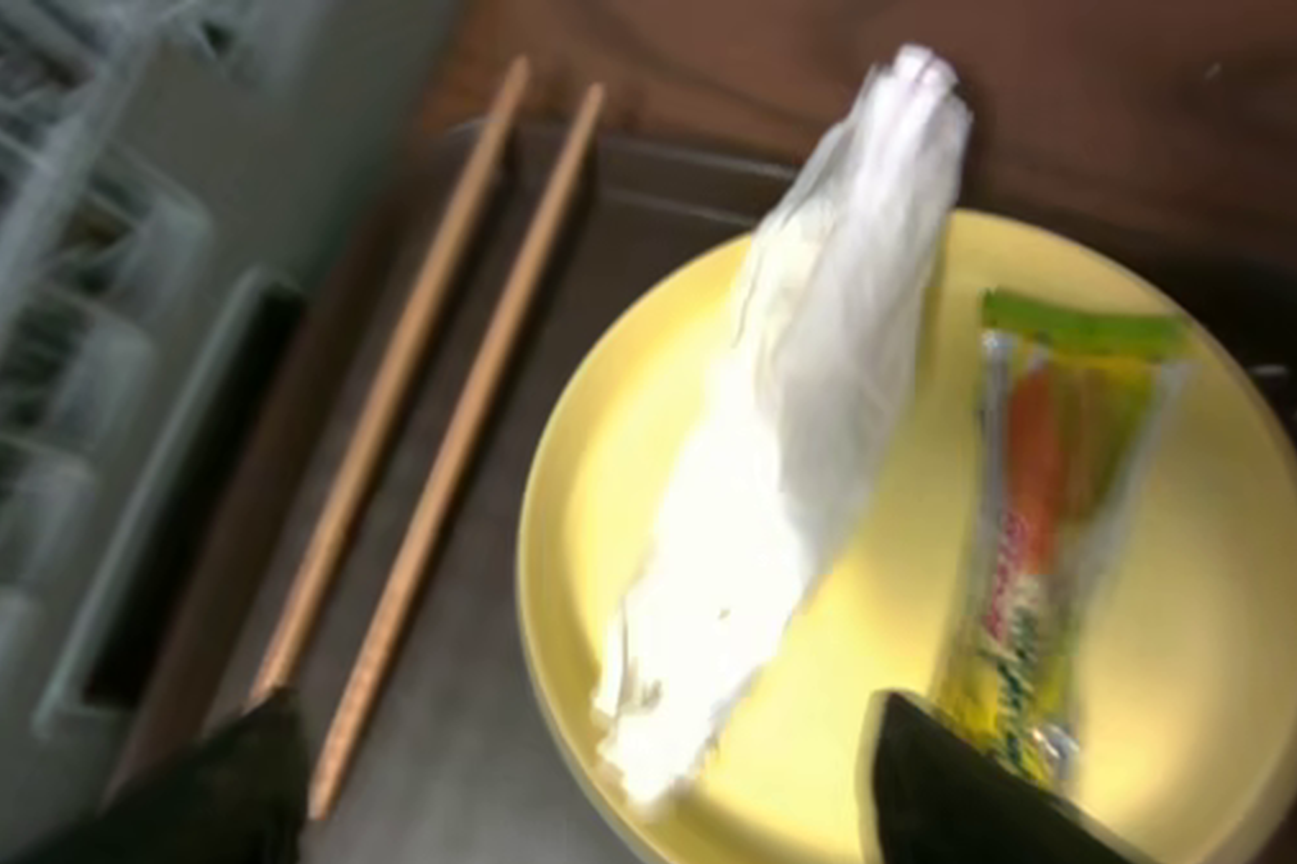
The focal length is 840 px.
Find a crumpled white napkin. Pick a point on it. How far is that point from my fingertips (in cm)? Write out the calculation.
Where the fingertips would meet: at (577, 763), depth ≈ 9.5 cm
Crumpled white napkin: at (795, 439), depth ≈ 21.6 cm
Forward = object depth - fingertip depth = 21.6 - 9.5 = 12.1 cm
Right of the fingertips ≈ 5.6 cm
Down from the fingertips ≈ -4.0 cm
Total distance = sqrt(forward^2 + right^2 + down^2) = sqrt(12.1^2 + 5.6^2 + (-4.0)^2) = 13.9 cm
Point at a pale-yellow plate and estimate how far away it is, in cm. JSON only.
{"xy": [1203, 639], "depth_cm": 18.9}
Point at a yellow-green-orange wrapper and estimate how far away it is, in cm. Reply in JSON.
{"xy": [1052, 565], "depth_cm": 19.8}
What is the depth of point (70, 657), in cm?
24.5
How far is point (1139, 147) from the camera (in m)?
0.231
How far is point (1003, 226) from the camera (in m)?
0.212
